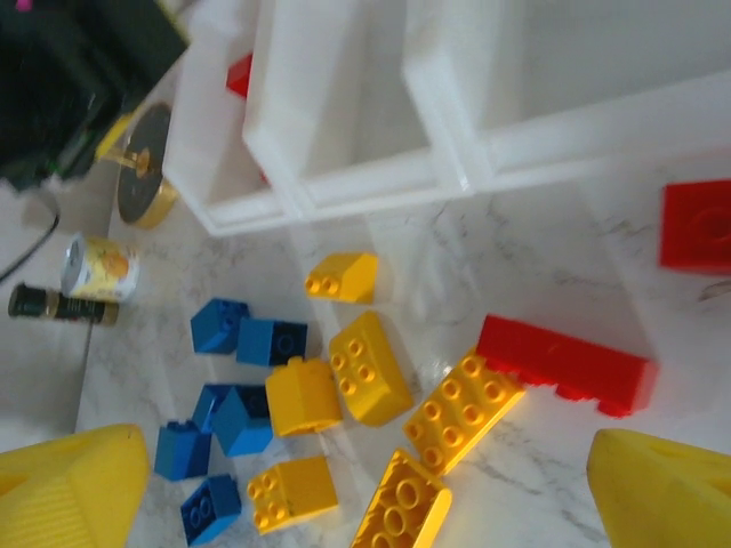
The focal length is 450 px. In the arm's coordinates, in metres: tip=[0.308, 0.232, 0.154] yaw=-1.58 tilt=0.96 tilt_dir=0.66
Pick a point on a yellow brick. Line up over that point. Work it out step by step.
Yellow brick: pixel (407, 510)
Where the gripper would land: (584, 426)
Offset right in the image: about -0.082 m
Offset up in the image: about -0.043 m
Image right, in the arm's axes = (cos(yaw), sin(yaw)) = (cos(-1.58), sin(-1.58)) = (-0.009, -1.000)
Image up, in the arm's axes = (-sin(yaw), cos(yaw)) = (1.000, -0.009)
Move = offset right * image right + offset up * image up = -0.082 * (-0.009, -1.000) + (-0.043) * (1.000, -0.009) = (-0.042, 0.082) m
Goal = tip + move = (0.308, 0.232) + (-0.042, 0.082) = (0.266, 0.314) m
Distance to move = sqrt((-0.042)^2 + 0.082^2) = 0.092 m
Lined up before moving (within 0.02 m)? 0.092 >= 0.02, so no
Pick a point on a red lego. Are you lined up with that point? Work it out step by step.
Red lego: pixel (587, 370)
Where the gripper would land: (584, 426)
Offset right in the image: about 0.014 m
Offset up in the image: about 0.021 m
Image right, in the arm's axes = (cos(yaw), sin(yaw)) = (cos(-1.58), sin(-1.58)) = (-0.009, -1.000)
Image up, in the arm's axes = (-sin(yaw), cos(yaw)) = (1.000, -0.009)
Move = offset right * image right + offset up * image up = 0.014 * (-0.009, -1.000) + 0.021 * (1.000, -0.009) = (0.021, -0.014) m
Goal = tip + move = (0.308, 0.232) + (0.021, -0.014) = (0.329, 0.218) m
Distance to move = sqrt(0.021^2 + (-0.014)^2) = 0.025 m
Lined up (within 0.02 m)? 0.025 >= 0.02, so no
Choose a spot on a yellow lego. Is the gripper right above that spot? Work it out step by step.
Yellow lego: pixel (371, 383)
Where the gripper would land: (584, 426)
Offset right in the image: about -0.103 m
Offset up in the image: about 0.020 m
Image right, in the arm's axes = (cos(yaw), sin(yaw)) = (cos(-1.58), sin(-1.58)) = (-0.009, -1.000)
Image up, in the arm's axes = (-sin(yaw), cos(yaw)) = (1.000, -0.009)
Move = offset right * image right + offset up * image up = -0.103 * (-0.009, -1.000) + 0.020 * (1.000, -0.009) = (0.021, 0.103) m
Goal = tip + move = (0.308, 0.232) + (0.021, 0.103) = (0.329, 0.335) m
Distance to move = sqrt(0.021^2 + 0.103^2) = 0.105 m
Lined up (within 0.02 m)? 0.105 >= 0.02, so no
